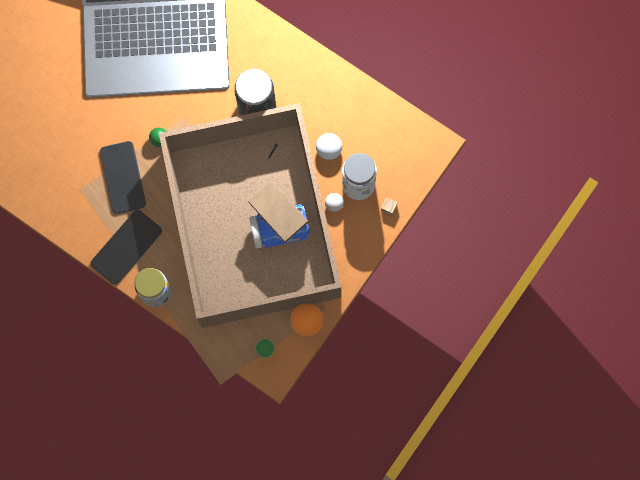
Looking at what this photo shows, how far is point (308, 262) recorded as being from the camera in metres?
3.117

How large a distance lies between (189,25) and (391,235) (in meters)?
0.642

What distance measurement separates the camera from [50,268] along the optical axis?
398.4 centimetres

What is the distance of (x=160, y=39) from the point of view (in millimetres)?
3218

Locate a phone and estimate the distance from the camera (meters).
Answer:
(126, 247), 3.122 meters

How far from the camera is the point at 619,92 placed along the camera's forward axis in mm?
4074

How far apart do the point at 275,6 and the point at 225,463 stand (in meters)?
1.278

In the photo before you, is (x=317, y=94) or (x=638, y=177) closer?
(x=317, y=94)

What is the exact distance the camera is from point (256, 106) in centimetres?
305.5

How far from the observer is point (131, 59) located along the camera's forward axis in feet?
10.530

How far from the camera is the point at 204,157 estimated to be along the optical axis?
3.169 metres

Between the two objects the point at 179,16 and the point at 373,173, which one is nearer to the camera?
the point at 373,173

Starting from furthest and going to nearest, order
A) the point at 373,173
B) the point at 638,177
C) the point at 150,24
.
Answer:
the point at 638,177 → the point at 150,24 → the point at 373,173

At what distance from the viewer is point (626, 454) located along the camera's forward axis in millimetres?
3860

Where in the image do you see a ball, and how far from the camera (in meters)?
(328, 146), 3.117 meters

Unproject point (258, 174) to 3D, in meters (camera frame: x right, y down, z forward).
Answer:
(-0.132, -0.140, 3.159)

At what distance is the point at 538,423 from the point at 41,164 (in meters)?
1.516

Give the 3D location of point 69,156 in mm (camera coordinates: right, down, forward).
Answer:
(-540, -180, 3176)

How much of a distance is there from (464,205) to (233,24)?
1040 millimetres
